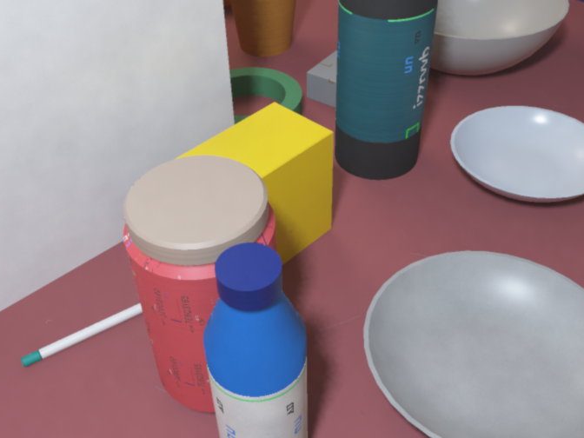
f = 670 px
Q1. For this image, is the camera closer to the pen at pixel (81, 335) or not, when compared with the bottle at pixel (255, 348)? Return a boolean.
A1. false

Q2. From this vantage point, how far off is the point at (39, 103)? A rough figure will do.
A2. approx. 43 cm

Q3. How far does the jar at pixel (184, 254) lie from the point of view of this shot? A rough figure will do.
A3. approx. 33 cm

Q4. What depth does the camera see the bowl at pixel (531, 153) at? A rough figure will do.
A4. approx. 61 cm

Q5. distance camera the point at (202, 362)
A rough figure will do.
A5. approx. 38 cm

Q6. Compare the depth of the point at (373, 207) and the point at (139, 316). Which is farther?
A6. the point at (373, 207)

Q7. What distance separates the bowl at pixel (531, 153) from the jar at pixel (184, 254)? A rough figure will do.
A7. approx. 40 cm

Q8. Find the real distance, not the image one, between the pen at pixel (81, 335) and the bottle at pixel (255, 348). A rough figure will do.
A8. approx. 21 cm

